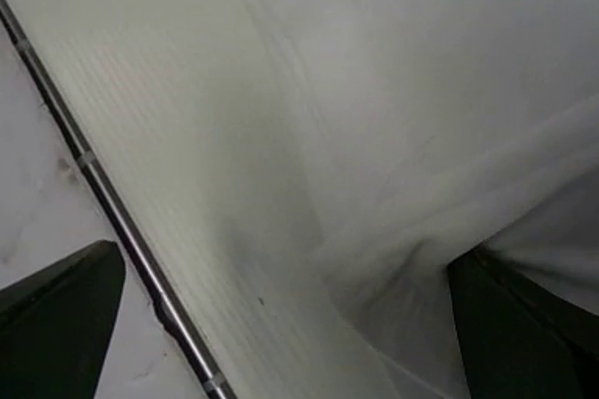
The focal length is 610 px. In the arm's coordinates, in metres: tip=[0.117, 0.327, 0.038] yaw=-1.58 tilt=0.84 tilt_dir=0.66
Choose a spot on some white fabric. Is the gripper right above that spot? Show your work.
White fabric: pixel (531, 13)
Spot straight below the gripper: (340, 227)
Error right in the picture ≈ 0.046 m
Error up in the picture ≈ 0.057 m
Picture right, in the arm's axes = (cos(yaw), sin(yaw)) = (cos(-1.58), sin(-1.58)) = (-0.009, -1.000)
Picture up, in the arm's axes = (-sin(yaw), cos(yaw)) = (1.000, -0.009)
Move = error right × picture right + error up × picture up = 0.046 × (-0.009, -1.000) + 0.057 × (1.000, -0.009) = (0.057, -0.047) m
Goal = tip + move = (0.117, 0.327) + (0.057, -0.047) = (0.174, 0.280) m
Length of the move = √(0.057² + (-0.047)²) = 0.074 m
Lined up (within 0.02 m)? 0.074 ≥ 0.02, so no
